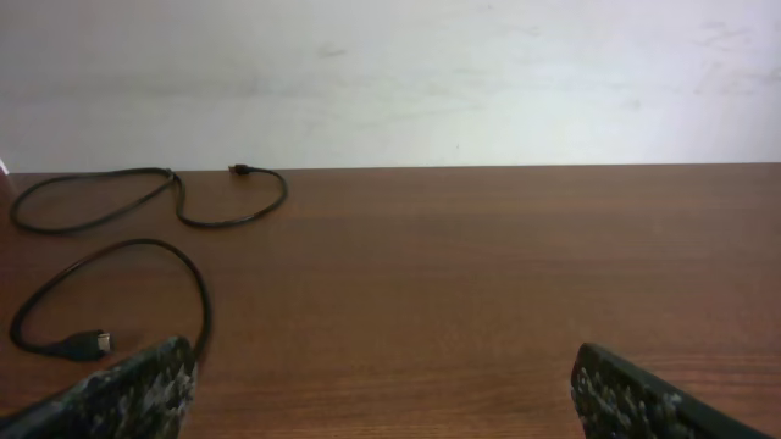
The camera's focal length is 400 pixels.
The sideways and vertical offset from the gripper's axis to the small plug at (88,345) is 227 millimeters left and 141 millimeters down.
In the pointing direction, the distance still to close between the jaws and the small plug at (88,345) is 150 millimeters.
